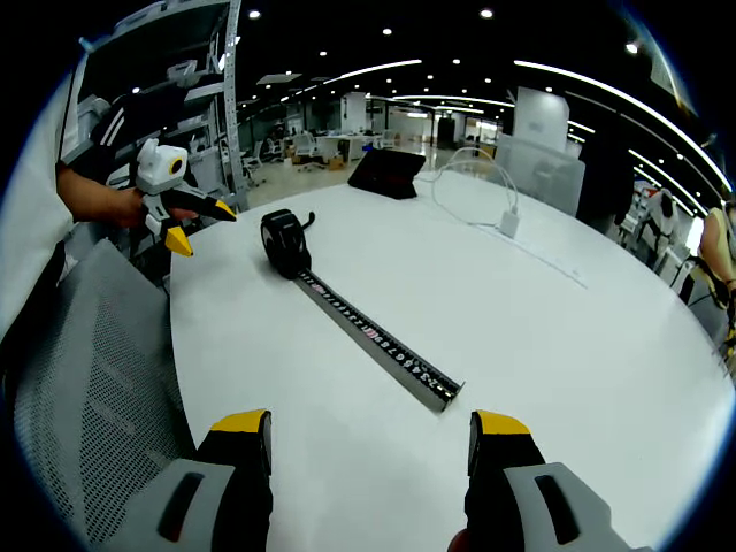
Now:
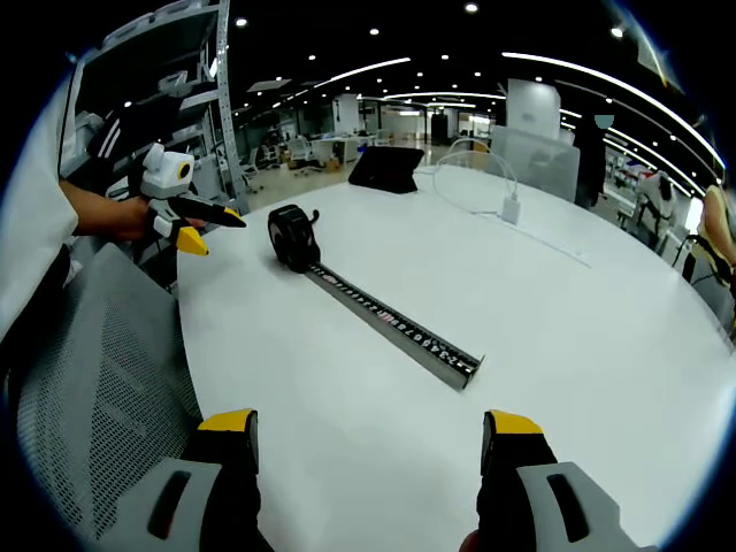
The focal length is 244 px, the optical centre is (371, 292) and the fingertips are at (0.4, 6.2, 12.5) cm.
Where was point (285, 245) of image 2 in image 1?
[276, 250]
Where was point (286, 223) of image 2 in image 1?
[278, 229]
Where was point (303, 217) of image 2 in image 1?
[294, 224]
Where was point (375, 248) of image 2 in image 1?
[367, 257]
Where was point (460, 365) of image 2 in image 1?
[440, 388]
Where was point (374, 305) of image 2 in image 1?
[359, 319]
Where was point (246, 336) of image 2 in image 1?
[232, 340]
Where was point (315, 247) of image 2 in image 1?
[306, 254]
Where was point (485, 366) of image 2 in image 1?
[465, 392]
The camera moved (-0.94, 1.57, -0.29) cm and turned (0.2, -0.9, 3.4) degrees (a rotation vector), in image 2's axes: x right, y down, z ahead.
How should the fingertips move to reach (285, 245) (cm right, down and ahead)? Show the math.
Same point in image 1: (276, 250)
Lens distortion: small
Without the rotation = (276, 250) rotated by (-0.2, 0.9, -3.4) degrees = (278, 257)
Disparity in y = 257 − 245 = 12 px
Pixels from centre = 257 − 292 = -35 px
Depth = (focal length × move down − pixels from centre × move ahead) / disparity = (244 × 1.57 − (-35) × (-0.29)) / 12 = (383.08 − 10.15) / 12 = 372.93 / 12 = 31.1 cm
Right of the camera ≈ -11.6 cm
Down from the camera ≈ -6.3 cm
Offset = (right, down, depth) − fingertips = (-11.6, -6.3, 31.1) − (0.4, 6.2, 12.5) = (-12.0, -12.5, 18.6) cm
Between the fingers? no
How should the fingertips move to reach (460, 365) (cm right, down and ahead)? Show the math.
Same point in image 1: (440, 388)
Lens distortion: too large to triangulate
Depth by eye ≈ 18.7 cm
Right of the camera ≈ 7.4 cm
Down from the camera ≈ 6.1 cm
Offset = (right, down, depth) − fingertips = (7.4, 6.1, 18.7) − (0.4, 6.2, 12.5) = (7.0, -0.1, 6.2) cm
Between the fingers? no
